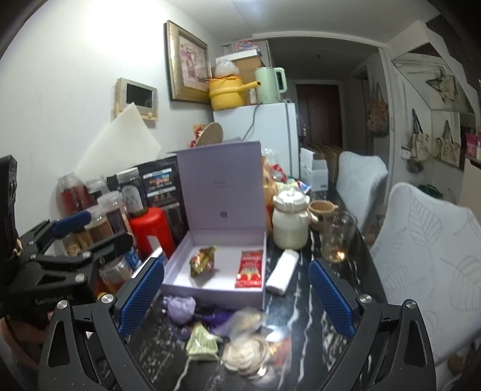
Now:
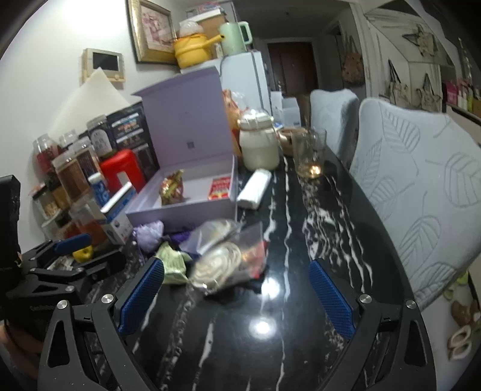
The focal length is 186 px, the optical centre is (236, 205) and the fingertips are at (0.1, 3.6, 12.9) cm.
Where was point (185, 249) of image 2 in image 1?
[218, 333]
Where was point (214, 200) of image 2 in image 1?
[247, 289]
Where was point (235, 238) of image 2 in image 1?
[265, 332]
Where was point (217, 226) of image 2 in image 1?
[250, 319]
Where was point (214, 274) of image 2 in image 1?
[245, 363]
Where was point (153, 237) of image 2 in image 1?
[185, 314]
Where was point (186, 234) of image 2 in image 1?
[218, 316]
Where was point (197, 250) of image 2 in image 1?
[229, 335]
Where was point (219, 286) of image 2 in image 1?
[249, 373]
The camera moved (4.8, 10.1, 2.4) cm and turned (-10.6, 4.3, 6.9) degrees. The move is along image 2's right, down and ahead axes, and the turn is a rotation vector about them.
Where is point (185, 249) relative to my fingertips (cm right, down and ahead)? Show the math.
In image 1: (218, 333)
Lens distortion: too large to triangulate
Estimated depth ≈ 26.2 cm
Right of the camera ≈ -7.6 cm
Down from the camera ≈ 6.5 cm
Offset = (right, down, depth) − fingertips = (-7.6, 6.5, 26.2) − (0.1, 3.6, 12.9) = (-7.7, 2.9, 13.3) cm
Between the fingers? no
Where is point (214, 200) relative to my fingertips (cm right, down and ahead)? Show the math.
In image 1: (247, 289)
Lens distortion: too large to triangulate
Estimated depth ≈ 30.5 cm
Right of the camera = (x − centre x) × depth / focal length = (214 − 236) × 30.5 / 186 = -3.6 cm
Down from the camera = (y − centre y) × depth / focal length = (200 − 205) × 30.5 / 186 = -0.8 cm
Offset = (right, down, depth) − fingertips = (-3.6, -0.8, 30.5) − (0.1, 3.6, 12.9) = (-3.7, -4.4, 17.6) cm
Between the fingers? no
